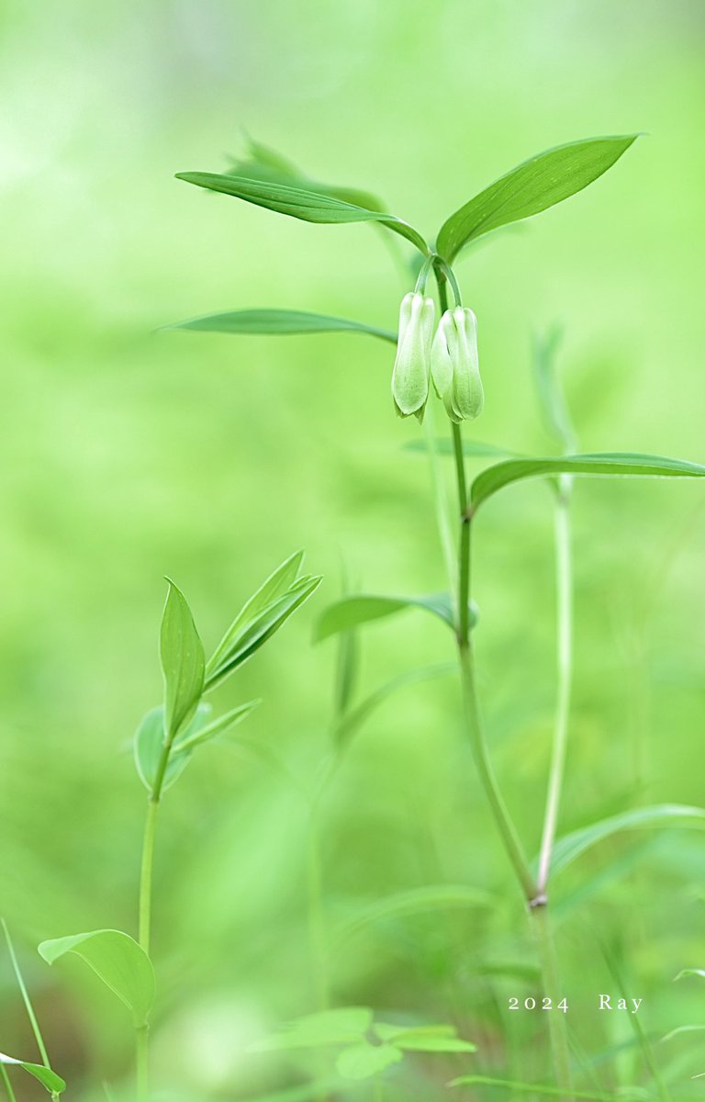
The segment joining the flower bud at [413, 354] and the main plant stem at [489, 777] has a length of 3 inches.
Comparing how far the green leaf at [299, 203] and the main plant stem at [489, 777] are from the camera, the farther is the main plant stem.
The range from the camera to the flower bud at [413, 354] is 8 inches.
